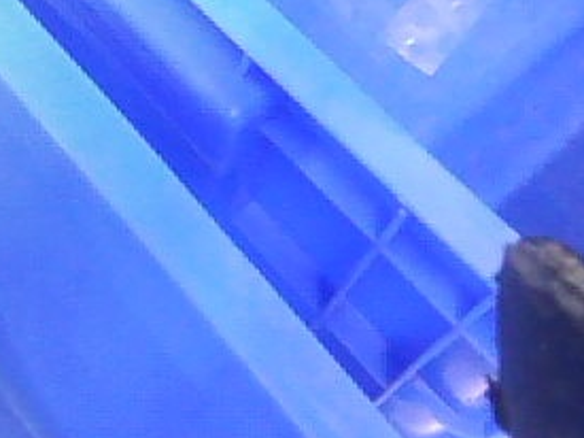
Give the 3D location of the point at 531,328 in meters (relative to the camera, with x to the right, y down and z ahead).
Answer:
(0.024, 0.011, 0.111)

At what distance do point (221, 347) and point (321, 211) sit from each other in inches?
2.61

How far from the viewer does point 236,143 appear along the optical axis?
262mm

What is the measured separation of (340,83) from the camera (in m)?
0.24

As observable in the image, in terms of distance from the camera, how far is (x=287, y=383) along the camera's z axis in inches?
8.25

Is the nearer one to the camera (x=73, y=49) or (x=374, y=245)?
(x=374, y=245)

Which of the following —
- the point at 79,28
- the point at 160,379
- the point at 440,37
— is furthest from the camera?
the point at 440,37

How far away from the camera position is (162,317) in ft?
0.75

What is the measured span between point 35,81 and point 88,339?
0.08 m

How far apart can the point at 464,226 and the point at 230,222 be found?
0.08m

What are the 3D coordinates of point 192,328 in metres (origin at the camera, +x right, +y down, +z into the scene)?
(-0.021, 0.022, 0.221)

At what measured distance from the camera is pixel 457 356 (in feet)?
0.87

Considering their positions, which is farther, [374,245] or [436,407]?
[436,407]

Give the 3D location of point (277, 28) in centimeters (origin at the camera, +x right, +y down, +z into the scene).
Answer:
(-0.3, -4.5, 24.8)

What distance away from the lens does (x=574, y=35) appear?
1.642 ft

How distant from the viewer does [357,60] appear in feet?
1.49

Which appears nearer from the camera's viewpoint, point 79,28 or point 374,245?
point 374,245

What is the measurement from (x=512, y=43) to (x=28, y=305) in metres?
0.28

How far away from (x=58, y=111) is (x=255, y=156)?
66 mm

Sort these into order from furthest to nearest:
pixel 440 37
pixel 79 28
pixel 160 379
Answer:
pixel 440 37 → pixel 79 28 → pixel 160 379

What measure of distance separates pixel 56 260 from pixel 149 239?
53 millimetres

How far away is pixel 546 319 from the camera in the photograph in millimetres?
107

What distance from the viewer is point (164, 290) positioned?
22.0cm
